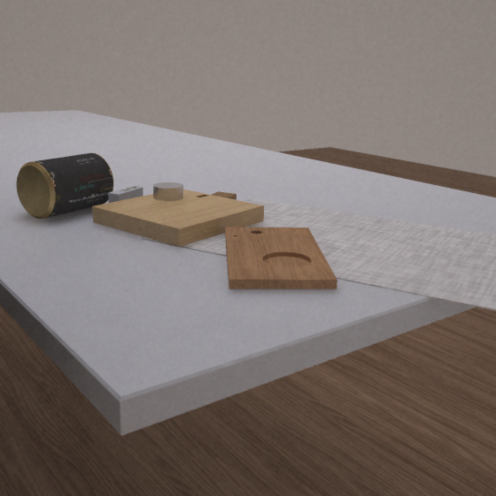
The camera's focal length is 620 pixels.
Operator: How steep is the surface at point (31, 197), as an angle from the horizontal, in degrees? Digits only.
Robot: 90
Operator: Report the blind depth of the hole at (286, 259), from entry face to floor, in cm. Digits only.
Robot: 0.5
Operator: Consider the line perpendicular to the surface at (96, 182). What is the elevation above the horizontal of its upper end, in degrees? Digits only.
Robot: 6
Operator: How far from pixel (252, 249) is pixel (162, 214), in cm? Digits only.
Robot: 14.6
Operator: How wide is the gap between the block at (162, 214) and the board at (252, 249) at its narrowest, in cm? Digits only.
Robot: 0.4
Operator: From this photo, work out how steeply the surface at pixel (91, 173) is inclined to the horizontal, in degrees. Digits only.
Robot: 62
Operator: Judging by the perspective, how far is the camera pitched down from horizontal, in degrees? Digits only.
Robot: 17
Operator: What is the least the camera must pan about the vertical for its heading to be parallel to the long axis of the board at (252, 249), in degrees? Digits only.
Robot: 4
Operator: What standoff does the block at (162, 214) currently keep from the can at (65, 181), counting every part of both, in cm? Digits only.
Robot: 3.8
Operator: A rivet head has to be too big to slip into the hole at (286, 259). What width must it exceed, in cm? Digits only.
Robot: 5.0
